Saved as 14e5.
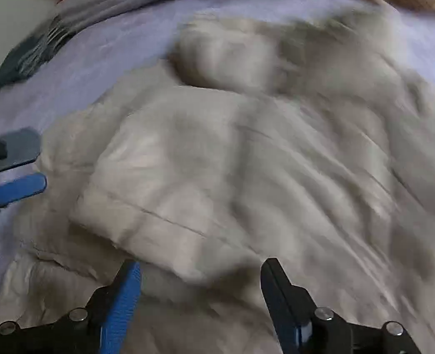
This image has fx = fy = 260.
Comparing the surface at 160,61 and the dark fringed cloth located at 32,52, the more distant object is the dark fringed cloth located at 32,52.
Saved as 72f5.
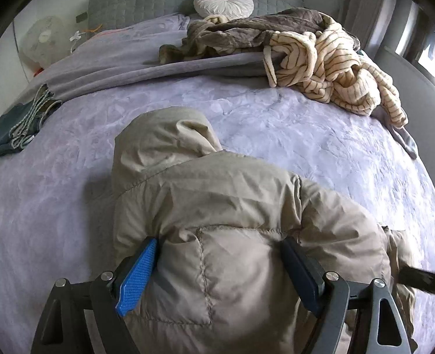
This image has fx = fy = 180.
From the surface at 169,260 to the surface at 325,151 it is 29 cm.
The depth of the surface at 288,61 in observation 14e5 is 18 cm.
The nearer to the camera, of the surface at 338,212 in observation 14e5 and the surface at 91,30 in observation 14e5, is the surface at 338,212 in observation 14e5.
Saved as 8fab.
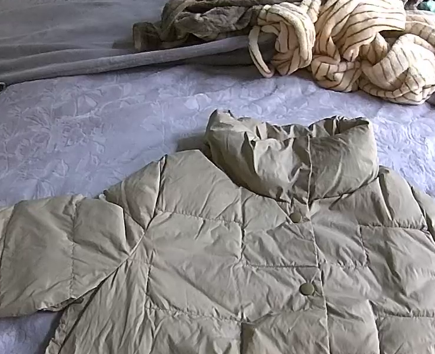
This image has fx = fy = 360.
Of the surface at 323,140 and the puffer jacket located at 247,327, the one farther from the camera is the surface at 323,140.
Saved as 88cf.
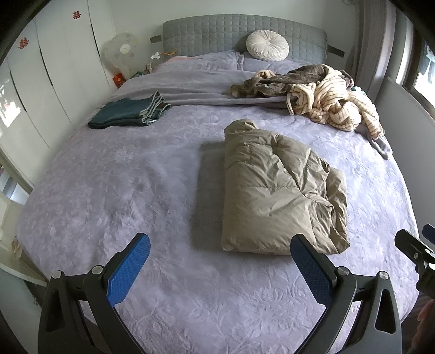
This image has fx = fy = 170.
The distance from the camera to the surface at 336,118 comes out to 58 cm.
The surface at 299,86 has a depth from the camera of 55 cm.
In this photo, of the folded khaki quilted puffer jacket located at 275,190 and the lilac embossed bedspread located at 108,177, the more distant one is the lilac embossed bedspread.
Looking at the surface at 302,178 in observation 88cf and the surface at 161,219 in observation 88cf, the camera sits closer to the surface at 302,178 in observation 88cf.
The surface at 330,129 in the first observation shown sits 16 cm from the camera.
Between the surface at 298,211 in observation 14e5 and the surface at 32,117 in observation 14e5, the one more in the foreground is the surface at 298,211 in observation 14e5.
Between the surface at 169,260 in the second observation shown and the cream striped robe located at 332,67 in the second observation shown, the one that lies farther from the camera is the cream striped robe located at 332,67 in the second observation shown.
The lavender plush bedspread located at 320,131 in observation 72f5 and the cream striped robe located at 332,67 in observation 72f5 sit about 20 cm from each other.
